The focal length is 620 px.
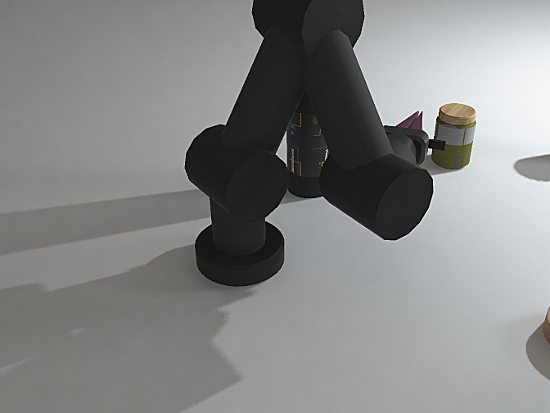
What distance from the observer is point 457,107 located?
1.074 metres

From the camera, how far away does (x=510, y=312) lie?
78.5 centimetres

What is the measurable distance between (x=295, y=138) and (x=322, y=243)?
17.5cm

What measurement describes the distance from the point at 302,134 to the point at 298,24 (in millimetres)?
272

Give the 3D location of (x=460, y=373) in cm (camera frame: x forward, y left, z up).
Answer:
(70.3, -21.0, -18.8)

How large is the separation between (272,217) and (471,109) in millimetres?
400

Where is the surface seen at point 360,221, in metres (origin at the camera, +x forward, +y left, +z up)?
(0.742, -0.102, -0.018)

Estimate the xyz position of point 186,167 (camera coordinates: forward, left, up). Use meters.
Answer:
(0.817, 0.116, 0.051)

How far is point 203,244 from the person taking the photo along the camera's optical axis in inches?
33.79

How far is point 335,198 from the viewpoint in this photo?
0.762 m

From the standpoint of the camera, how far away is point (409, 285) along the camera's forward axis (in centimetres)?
83.3

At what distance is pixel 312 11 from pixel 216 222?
295mm

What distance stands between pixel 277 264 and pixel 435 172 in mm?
394

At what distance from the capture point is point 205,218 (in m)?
0.976

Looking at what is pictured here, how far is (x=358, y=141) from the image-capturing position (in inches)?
28.69

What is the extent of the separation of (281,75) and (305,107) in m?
0.196

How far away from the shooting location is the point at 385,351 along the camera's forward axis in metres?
0.733

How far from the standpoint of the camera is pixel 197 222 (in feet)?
3.173
